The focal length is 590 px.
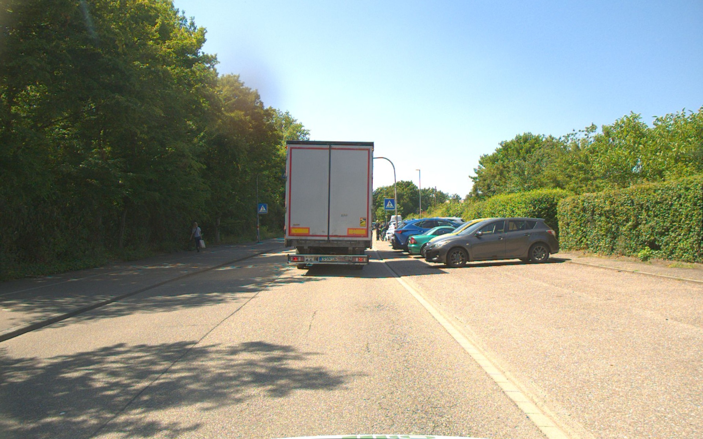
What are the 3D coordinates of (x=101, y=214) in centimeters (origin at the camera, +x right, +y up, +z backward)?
(-1084, 5, -2508)

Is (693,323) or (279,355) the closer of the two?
(279,355)

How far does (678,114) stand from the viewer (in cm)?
1962

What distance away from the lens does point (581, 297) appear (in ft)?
36.9

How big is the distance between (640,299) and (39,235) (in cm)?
1833

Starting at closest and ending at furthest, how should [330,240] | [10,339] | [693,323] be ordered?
[693,323]
[10,339]
[330,240]

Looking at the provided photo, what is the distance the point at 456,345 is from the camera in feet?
24.7

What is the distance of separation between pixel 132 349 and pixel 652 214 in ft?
47.3

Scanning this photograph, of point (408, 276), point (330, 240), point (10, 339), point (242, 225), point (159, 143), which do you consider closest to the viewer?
point (10, 339)

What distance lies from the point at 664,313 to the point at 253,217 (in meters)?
49.8

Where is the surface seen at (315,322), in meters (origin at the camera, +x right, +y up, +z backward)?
(-0.66, -1.62, -9.42)

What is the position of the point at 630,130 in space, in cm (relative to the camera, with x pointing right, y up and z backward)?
(937, 279, -2027)

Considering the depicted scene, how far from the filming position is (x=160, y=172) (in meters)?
28.6

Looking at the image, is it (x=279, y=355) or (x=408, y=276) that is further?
(x=408, y=276)

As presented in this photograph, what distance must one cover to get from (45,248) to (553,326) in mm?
17686

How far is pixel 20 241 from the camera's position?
19.7m

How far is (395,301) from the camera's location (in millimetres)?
11743

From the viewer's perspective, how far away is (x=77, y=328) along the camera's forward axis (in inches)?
395

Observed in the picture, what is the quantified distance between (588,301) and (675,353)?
4257 millimetres

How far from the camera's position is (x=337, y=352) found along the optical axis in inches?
282

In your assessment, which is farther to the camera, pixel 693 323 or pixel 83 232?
pixel 83 232

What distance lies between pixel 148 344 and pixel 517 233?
13625 mm

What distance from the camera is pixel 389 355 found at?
6977 millimetres
